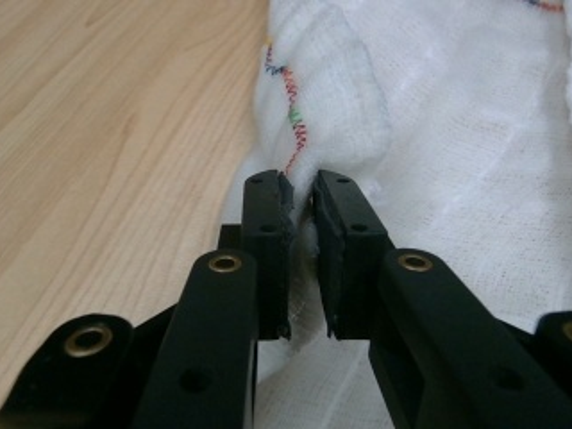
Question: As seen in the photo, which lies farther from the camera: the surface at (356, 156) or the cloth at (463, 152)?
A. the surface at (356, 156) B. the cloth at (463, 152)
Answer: B

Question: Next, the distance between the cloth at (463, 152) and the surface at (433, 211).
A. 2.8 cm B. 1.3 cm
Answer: A

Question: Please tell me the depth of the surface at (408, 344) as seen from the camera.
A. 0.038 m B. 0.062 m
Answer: B

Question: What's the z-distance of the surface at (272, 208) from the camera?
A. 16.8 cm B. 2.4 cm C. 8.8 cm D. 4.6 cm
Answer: C

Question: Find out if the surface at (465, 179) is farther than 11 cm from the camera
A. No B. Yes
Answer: B

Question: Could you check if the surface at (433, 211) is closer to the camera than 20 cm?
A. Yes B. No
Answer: A

